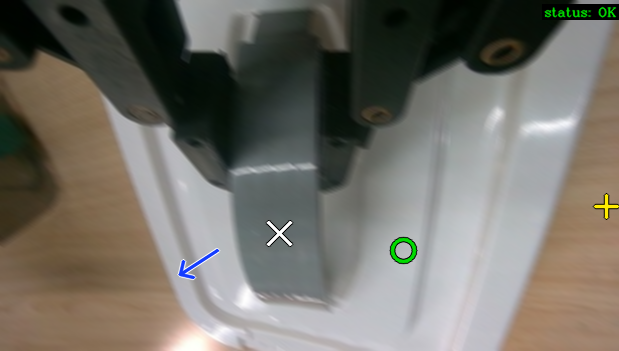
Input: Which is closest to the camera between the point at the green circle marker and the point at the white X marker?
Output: The nearer one is the point at the white X marker.
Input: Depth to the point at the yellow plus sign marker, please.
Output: It's about 138 mm away.
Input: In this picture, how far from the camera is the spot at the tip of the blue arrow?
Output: I'd say 216 mm.
